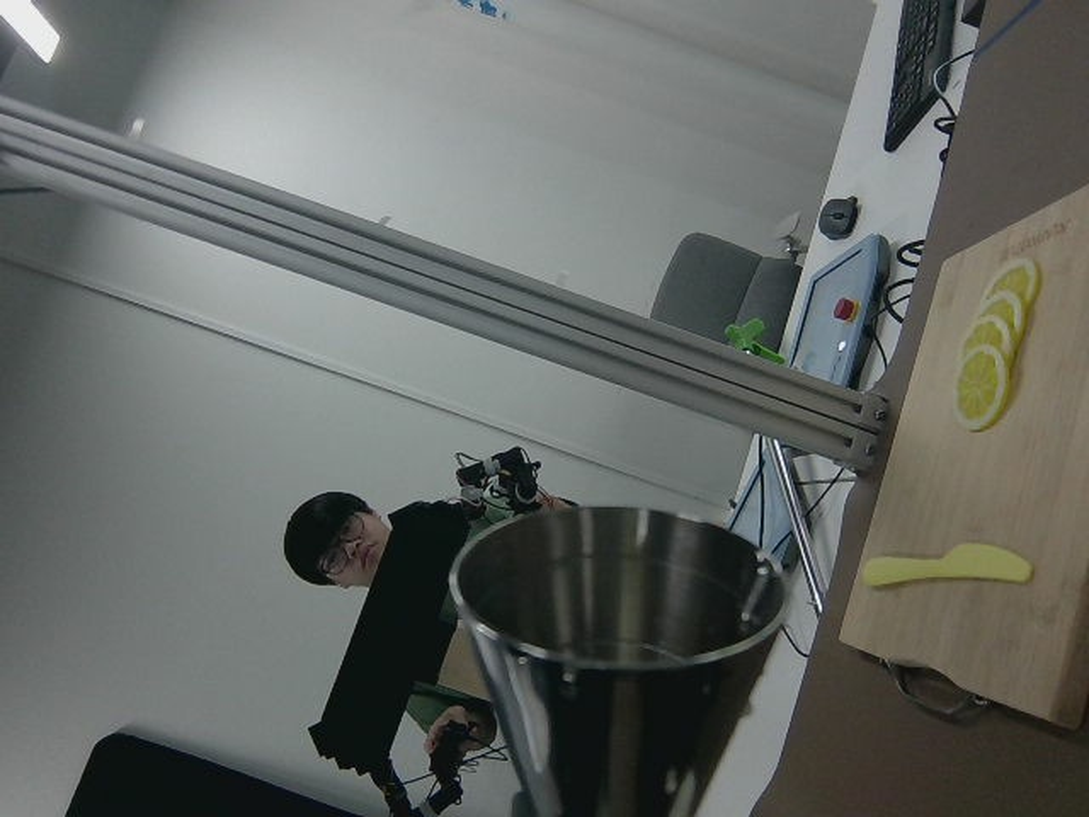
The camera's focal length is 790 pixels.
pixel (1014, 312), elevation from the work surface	2.4 centimetres
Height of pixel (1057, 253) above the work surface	1.9 centimetres
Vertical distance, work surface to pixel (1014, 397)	1.8 centimetres
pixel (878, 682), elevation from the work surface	0.0 centimetres
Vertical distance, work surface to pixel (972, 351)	2.8 centimetres
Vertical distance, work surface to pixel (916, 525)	1.7 centimetres
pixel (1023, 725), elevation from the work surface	0.0 centimetres
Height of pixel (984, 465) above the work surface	1.8 centimetres
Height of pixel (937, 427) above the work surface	1.7 centimetres
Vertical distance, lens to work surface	32.3 centimetres
